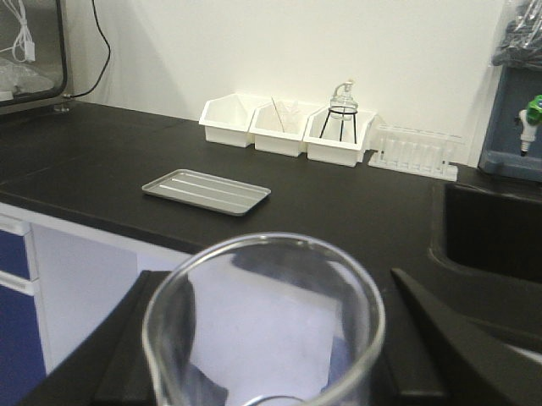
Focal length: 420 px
Query: please estimate depth for the spot at pixel (227,146)
Use feet. Answer in a sentence.
Result: It's about 4.0 ft away.
Query: What is the Euclidean distance between the spot at pixel (347,24) and the spot at pixel (410,139) in feet? Answer in a sentence.
Result: It comes to 1.3 ft.
Query: If I'm looking through this camera, how far away is the spot at pixel (347,24) in feet? Answer in a sentence.
Result: I'd say 4.0 ft.
Query: depth check: the spot at pixel (503,230) vs the spot at pixel (225,150), which is farther
Answer in a sentence.
Result: The spot at pixel (225,150), it's more distant.
Query: What's the z-distance of the spot at pixel (2,48) from the camera in feet? Tell me briefly.
Result: Looks like 4.2 ft.
